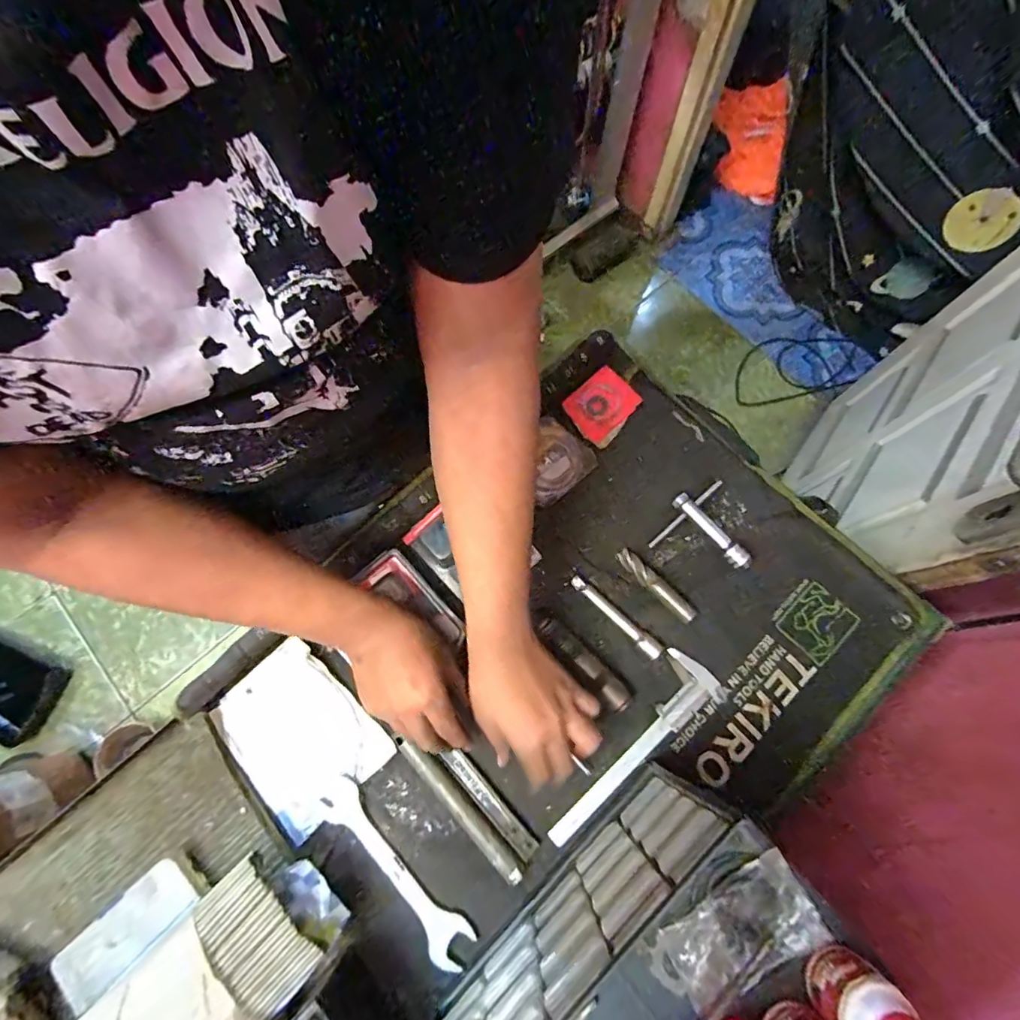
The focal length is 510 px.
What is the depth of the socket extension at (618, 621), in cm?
55.9
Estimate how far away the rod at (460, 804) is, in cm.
50.4
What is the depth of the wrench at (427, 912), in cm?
49.4
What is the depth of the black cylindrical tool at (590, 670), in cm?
54.2
